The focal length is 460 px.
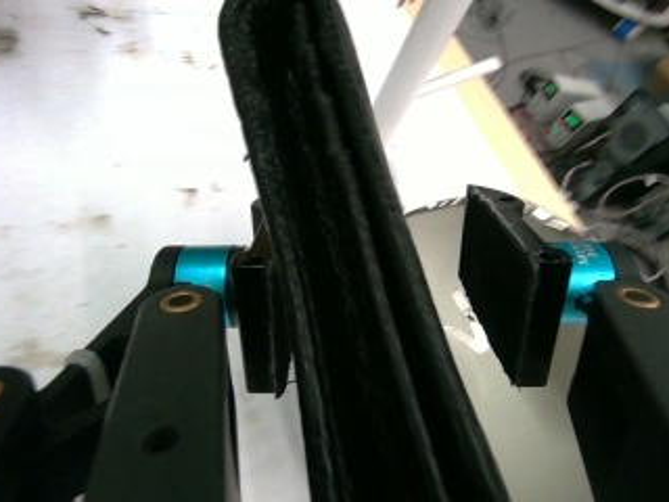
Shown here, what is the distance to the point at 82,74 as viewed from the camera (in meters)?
0.292

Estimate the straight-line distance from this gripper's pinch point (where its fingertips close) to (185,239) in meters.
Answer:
0.169

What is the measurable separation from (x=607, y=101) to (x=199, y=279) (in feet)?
6.512

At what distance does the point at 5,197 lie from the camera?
0.769 ft

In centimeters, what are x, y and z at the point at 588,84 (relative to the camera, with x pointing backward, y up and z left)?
(-166.5, 62.2, -95.1)

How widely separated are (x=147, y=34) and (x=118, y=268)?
193 millimetres

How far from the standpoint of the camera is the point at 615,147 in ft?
4.401

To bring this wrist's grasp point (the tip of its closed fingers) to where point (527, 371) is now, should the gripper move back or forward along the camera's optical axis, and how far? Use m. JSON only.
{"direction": "back", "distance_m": 0.023}

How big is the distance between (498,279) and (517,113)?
1826 mm

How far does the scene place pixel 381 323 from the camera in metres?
0.066

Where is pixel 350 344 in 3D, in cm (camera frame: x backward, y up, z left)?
(-7.0, -1.4, -0.2)

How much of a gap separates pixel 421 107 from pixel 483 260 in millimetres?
306

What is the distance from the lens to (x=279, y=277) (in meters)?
0.084

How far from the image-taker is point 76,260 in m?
0.228

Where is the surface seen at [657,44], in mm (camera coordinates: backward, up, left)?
(-2436, 1136, -1781)

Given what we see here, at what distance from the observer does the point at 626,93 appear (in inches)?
78.95

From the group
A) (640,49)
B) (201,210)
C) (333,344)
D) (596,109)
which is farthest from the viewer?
(640,49)

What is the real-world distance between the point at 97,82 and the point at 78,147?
57 millimetres

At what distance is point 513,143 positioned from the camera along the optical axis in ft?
1.307

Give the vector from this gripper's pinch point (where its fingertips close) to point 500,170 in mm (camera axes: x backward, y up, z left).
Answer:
(-257, 73, -125)

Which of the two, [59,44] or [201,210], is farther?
[59,44]

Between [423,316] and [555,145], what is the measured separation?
1.770 metres

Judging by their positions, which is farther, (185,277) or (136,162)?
(136,162)

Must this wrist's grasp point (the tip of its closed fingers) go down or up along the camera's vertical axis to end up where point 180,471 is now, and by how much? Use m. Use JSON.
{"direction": "down", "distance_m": 0.016}

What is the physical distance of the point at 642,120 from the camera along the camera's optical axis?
1.266 metres

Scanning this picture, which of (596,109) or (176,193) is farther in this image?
(596,109)

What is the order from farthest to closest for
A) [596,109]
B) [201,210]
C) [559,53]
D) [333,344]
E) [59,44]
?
1. [559,53]
2. [596,109]
3. [59,44]
4. [201,210]
5. [333,344]
